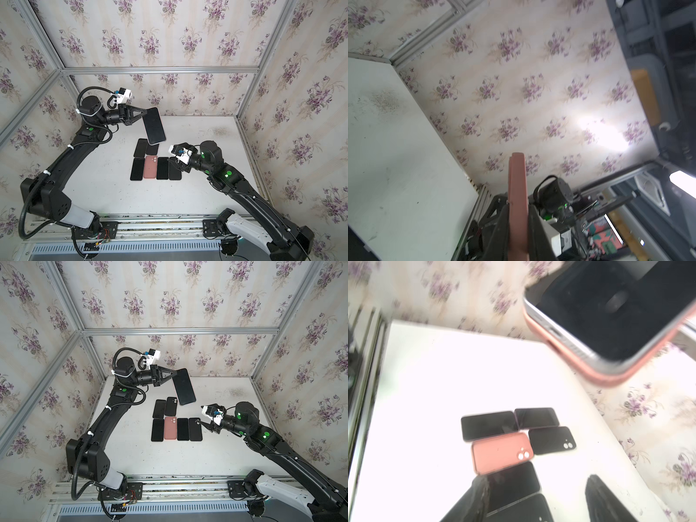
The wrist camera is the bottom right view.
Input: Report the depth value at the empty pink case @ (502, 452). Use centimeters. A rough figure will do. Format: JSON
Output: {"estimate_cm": 41}
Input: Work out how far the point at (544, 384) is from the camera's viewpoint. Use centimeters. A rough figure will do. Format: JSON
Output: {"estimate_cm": 64}
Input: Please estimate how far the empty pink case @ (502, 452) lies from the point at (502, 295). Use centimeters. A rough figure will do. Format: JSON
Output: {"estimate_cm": 59}
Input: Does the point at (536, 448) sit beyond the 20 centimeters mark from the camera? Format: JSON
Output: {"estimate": true}
